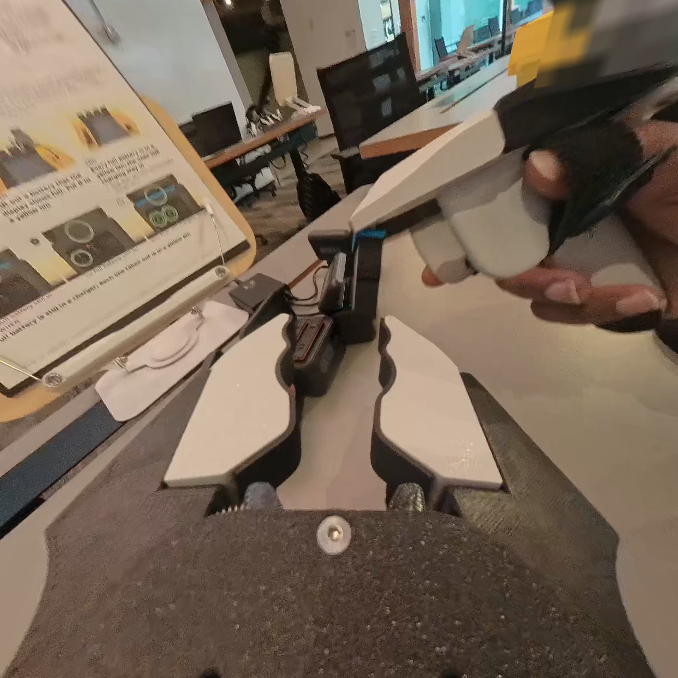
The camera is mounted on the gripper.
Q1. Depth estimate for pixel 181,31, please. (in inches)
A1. The depth is 143.0 in.

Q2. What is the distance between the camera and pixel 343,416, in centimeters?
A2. I'd say 27.1 cm.

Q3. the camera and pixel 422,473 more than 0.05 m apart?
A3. yes

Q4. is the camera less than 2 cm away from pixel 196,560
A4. no

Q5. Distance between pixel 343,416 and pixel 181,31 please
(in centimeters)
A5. approx 560.3 cm

